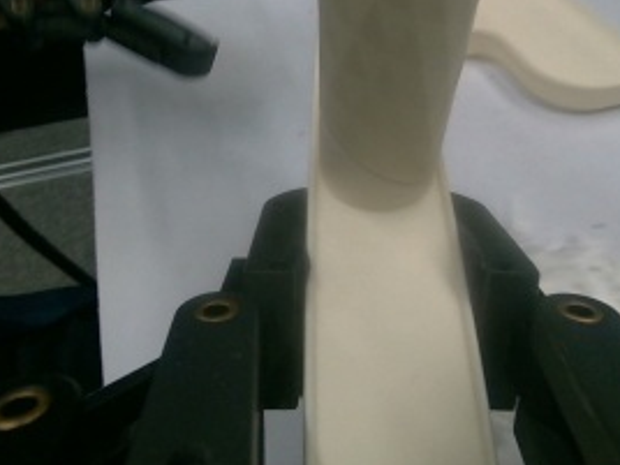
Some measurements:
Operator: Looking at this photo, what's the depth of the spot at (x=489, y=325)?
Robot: about 7.9 centimeters
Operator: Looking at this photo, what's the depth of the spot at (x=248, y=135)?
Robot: about 27.5 centimeters
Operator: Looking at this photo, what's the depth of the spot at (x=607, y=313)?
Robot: about 7.0 centimeters
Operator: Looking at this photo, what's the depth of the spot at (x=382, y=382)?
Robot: about 7.5 centimeters
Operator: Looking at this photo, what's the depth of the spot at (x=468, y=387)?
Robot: about 7.4 centimeters
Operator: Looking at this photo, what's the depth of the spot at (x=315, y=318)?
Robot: about 8.3 centimeters
